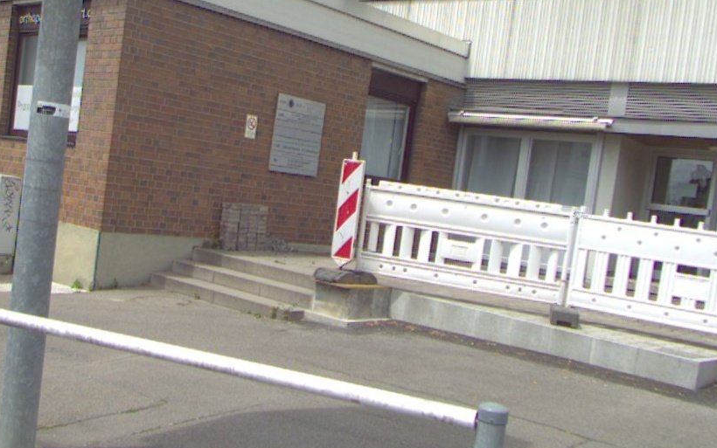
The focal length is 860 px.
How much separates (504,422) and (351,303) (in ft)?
10.6

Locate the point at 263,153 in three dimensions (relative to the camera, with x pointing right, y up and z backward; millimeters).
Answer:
(-1316, 938, -11887)

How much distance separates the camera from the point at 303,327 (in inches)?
352

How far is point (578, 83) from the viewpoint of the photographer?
14.6 m

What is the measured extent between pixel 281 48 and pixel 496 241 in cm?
440

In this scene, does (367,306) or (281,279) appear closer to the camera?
(367,306)

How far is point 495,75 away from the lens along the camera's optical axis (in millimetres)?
15249

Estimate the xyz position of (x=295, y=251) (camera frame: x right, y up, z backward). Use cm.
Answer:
(-92, -38, -1232)

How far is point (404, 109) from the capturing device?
15028 millimetres

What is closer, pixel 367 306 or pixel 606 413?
pixel 606 413

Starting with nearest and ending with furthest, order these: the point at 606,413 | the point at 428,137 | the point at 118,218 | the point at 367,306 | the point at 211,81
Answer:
the point at 606,413, the point at 367,306, the point at 118,218, the point at 211,81, the point at 428,137

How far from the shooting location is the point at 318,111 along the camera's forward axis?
12607 millimetres

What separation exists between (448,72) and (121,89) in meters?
6.84

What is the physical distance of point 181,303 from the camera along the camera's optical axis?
31.7 feet

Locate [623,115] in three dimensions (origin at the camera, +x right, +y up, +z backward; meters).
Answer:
(4.02, 1.61, -14.22)

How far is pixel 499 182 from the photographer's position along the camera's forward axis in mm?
15431

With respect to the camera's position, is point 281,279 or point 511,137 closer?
point 281,279

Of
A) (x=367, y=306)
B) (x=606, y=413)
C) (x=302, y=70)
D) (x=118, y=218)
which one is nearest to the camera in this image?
(x=606, y=413)

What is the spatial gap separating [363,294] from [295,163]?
3.67 m

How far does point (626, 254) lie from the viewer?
8959mm

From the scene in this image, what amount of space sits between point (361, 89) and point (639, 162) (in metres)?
4.92

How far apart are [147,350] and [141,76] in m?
4.20

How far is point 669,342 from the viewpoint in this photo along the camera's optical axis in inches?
345
